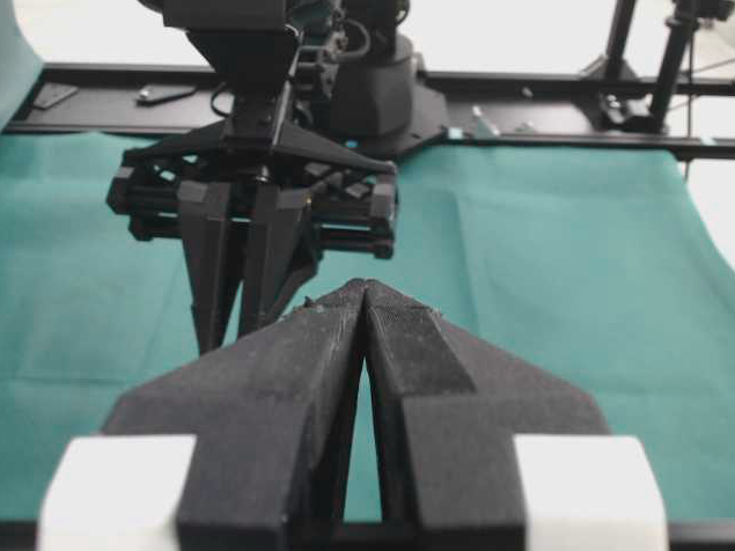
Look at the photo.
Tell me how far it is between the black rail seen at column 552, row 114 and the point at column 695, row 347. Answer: roughly 32.9 cm
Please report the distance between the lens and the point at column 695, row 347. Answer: roughly 50.8 cm
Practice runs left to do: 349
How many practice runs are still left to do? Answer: 349 runs
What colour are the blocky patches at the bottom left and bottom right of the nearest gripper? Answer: White
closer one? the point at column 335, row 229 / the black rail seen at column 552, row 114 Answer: the point at column 335, row 229
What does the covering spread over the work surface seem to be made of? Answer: It seems to be made of fabric.
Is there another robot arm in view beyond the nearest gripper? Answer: Yes, there is
